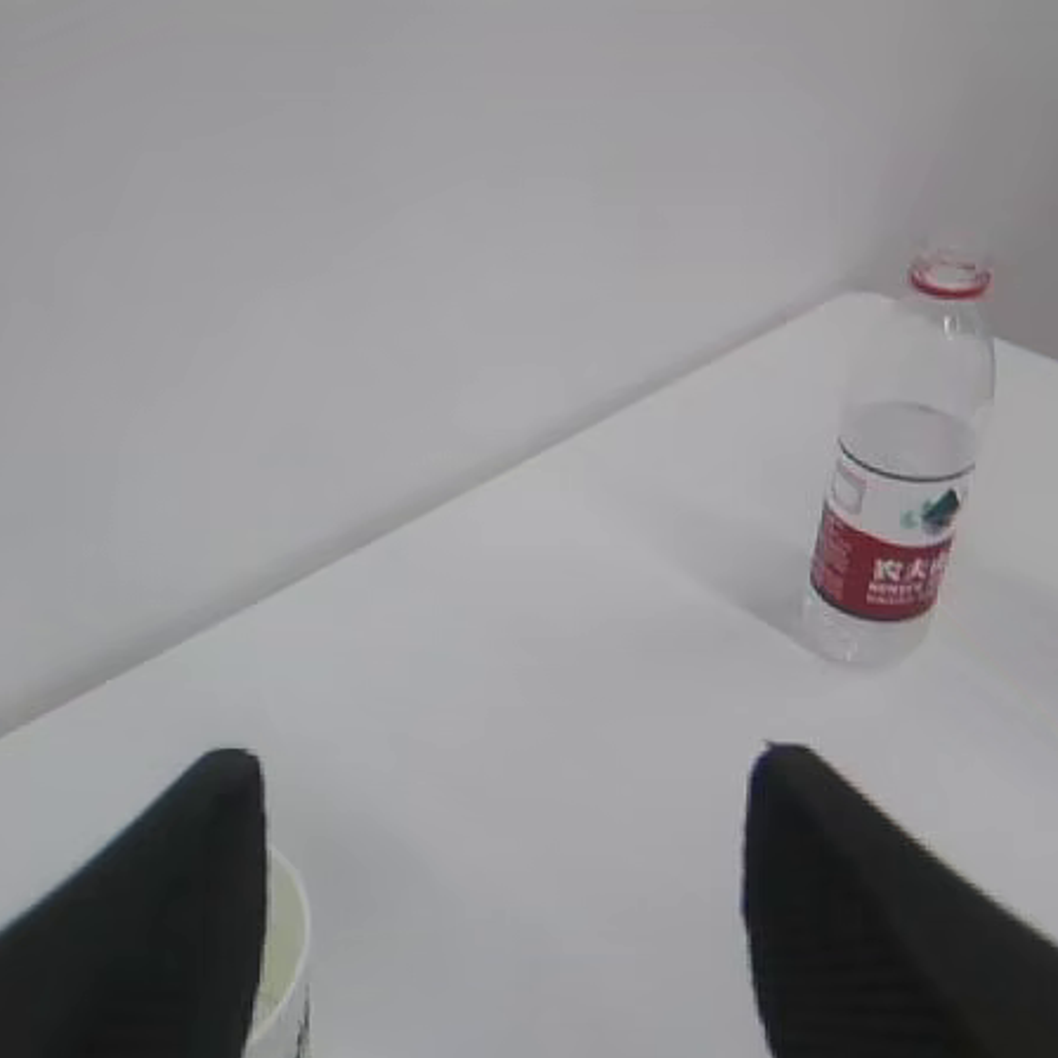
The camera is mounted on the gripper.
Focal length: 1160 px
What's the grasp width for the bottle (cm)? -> About 6.1 centimetres across.
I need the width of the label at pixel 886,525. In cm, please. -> That'd be about 6.0 centimetres.
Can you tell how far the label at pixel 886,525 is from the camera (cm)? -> I'd say 55.7 centimetres.
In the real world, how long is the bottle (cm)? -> It's 21.2 centimetres long.
